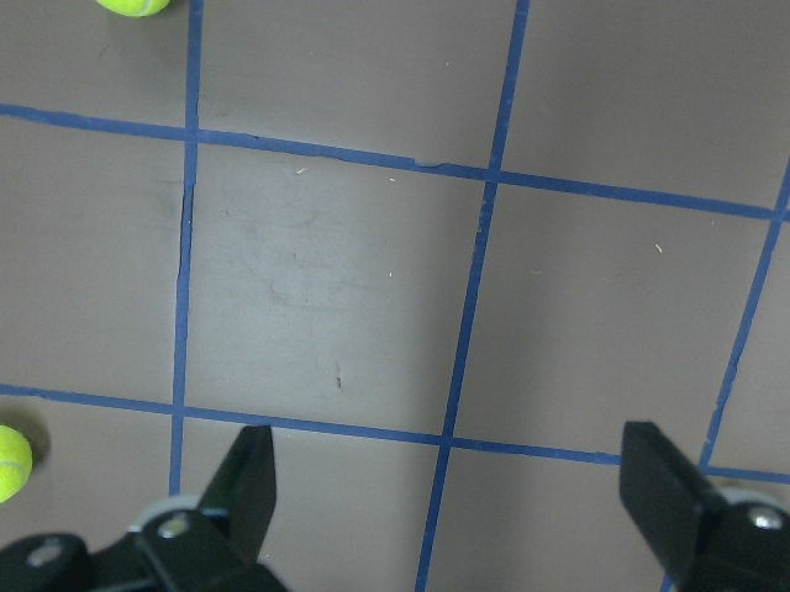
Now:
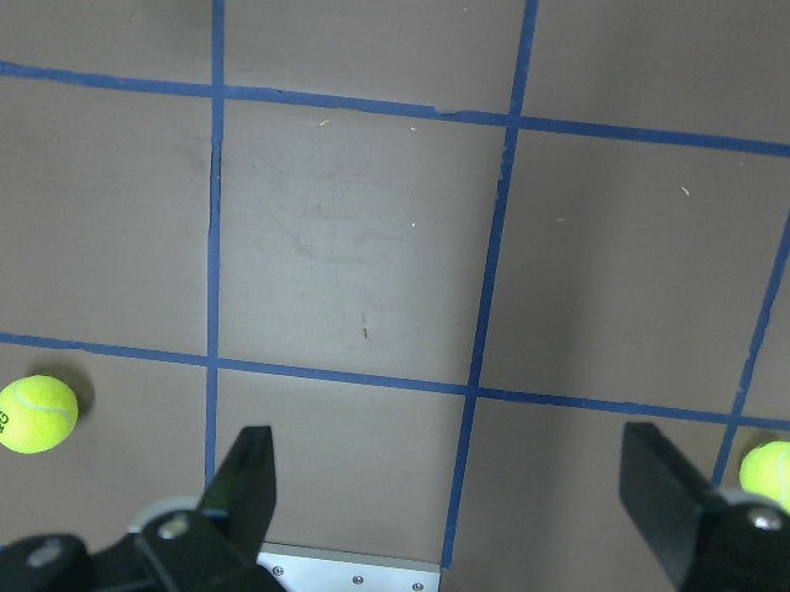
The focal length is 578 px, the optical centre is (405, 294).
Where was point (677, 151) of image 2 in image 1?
[651, 209]
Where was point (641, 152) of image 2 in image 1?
[617, 209]
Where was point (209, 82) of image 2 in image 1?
[182, 125]
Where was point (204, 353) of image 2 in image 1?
[169, 401]
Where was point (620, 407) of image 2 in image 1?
[592, 457]
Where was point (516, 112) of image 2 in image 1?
[496, 167]
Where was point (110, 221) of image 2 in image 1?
[72, 264]
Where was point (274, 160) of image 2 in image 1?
[249, 207]
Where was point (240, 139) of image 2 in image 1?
[213, 185]
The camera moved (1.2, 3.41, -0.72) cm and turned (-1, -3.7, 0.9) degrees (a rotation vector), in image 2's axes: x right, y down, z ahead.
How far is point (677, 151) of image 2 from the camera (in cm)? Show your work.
Match in image 1: (651, 209)
Lens distortion: small
Corrected for the turn = (651, 209) rotated by (1, 3.7, -0.9) degrees = (696, 192)
Parallax in y = 192 - 151 = 41 px
Pixels from centre = 192 - 294 = -102 px
Depth = (focal length * move down - pixels from centre * move ahead) / parallax = (578 * 3.41 - (-102) * (-0.72)) / 41 = (1970.98 - 73.44) / 41 = 1897.54 / 41 = 46.3 cm
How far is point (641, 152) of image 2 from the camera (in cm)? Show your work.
Match in image 1: (617, 209)
Lens distortion: small
Corrected for the turn = (617, 209) rotated by (1, 3.7, -0.9) degrees = (660, 193)
Parallax in y = 193 - 152 = 41 px
Pixels from centre = 193 - 294 = -101 px
Depth = (focal length * move down - pixels from centre * move ahead) / parallax = (578 * 3.41 - (-101) * (-0.72)) / 41 = (1970.98 - 72.72) / 41 = 1898.26 / 41 = 46.3 cm
